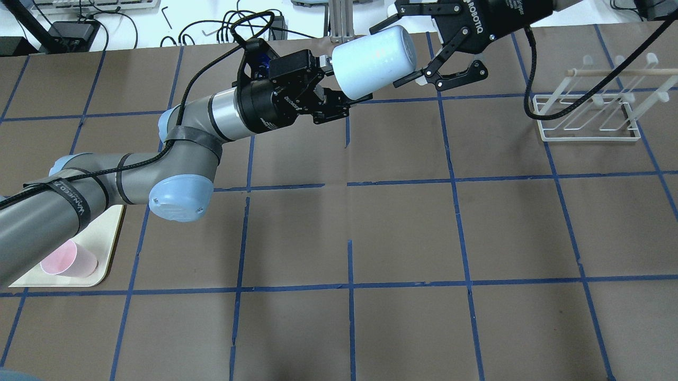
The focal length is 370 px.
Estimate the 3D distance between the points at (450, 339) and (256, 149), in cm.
62.4
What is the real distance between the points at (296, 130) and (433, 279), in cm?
49.0
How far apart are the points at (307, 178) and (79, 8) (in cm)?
108.3
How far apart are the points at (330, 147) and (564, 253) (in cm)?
57.8
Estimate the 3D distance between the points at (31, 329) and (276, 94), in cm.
76.3
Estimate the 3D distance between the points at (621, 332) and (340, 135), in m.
0.725
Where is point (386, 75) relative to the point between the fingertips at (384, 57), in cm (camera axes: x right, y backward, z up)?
0.0, 1.7, -2.7
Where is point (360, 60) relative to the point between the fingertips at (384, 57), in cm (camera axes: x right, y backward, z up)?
-3.1, 2.4, -1.2
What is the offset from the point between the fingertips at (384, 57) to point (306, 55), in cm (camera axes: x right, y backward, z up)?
-9.6, 0.1, 0.2
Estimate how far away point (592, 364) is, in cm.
70.1
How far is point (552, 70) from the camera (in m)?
0.985
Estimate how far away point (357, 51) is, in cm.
42.7
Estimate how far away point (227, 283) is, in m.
0.800
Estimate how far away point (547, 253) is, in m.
0.794
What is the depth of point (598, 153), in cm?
87.7
